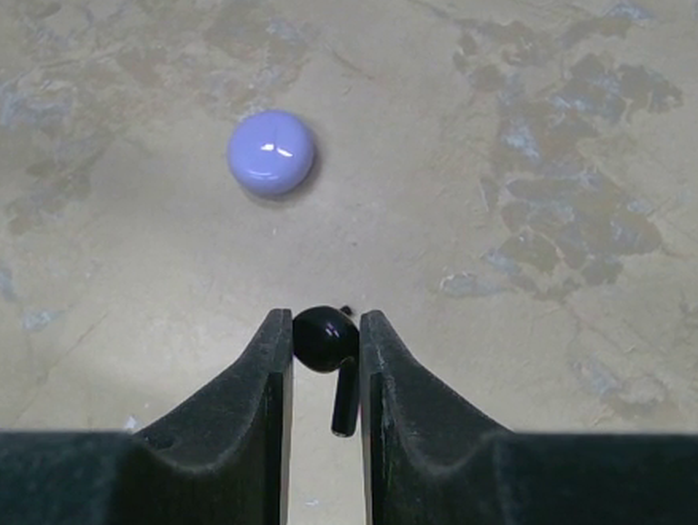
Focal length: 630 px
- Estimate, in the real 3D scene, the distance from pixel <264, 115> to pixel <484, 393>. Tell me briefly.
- It's about 192 millimeters.
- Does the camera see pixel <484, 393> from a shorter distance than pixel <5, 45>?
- Yes
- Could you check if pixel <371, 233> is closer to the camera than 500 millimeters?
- Yes
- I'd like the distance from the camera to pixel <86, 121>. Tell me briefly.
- Around 391 millimeters.
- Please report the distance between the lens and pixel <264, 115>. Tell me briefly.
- About 352 millimeters.
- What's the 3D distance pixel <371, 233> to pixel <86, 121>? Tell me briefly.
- I get 199 millimeters.
